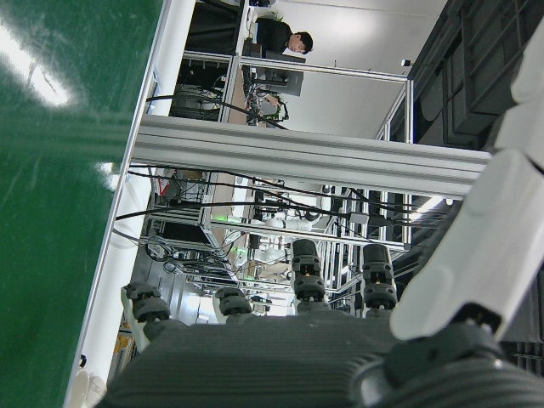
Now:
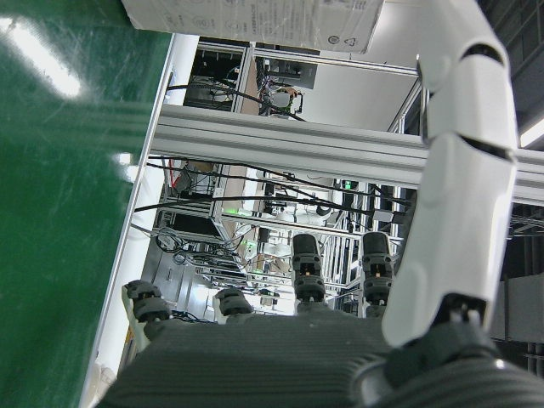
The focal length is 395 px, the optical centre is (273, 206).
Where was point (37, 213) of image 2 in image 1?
[21, 219]
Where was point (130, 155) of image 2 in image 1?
[111, 164]
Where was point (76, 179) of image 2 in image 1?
[59, 186]
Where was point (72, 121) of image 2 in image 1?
[54, 130]
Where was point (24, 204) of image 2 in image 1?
[8, 210]
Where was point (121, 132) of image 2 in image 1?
[103, 140]
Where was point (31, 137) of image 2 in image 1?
[15, 146]
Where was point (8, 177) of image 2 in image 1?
out of view
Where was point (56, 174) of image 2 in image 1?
[39, 182]
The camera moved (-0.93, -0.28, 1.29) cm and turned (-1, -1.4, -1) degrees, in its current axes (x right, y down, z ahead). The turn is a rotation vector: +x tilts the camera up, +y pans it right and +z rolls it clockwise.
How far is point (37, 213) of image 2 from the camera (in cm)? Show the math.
In image 1: (21, 219)
Lens distortion: small
With the camera's turn undone = (21, 219) rotated by (1, 1.4, 1) degrees = (34, 208)
Disparity in y = 208 - 213 = -5 px, too small to triangulate
Depth by eye: about 19.9 cm
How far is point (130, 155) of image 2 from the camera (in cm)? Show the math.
In image 1: (111, 164)
Lens distortion: small
With the camera's turn undone = (111, 164) rotated by (1, 1.4, 1) degrees = (123, 155)
Disparity in x = 123 - 130 = -7 px, too small to triangulate
Depth by eye: about 31.8 cm
